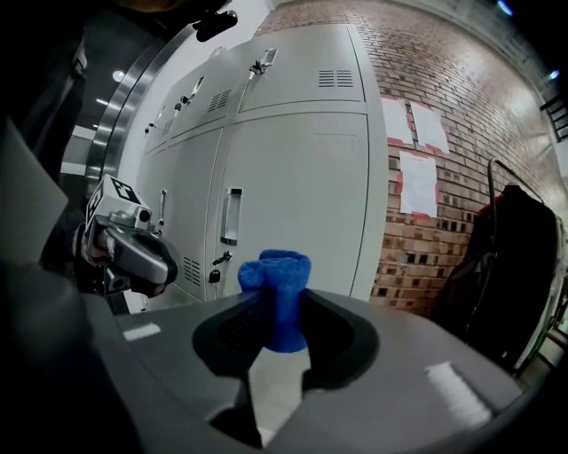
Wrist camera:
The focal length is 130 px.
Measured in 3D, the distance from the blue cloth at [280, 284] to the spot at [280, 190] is 153 mm.
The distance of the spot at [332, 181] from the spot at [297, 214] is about 72 mm.
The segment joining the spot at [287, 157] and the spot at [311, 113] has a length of 97 mm.
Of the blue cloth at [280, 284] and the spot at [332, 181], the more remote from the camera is the spot at [332, 181].
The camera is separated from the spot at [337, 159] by 186 mm.
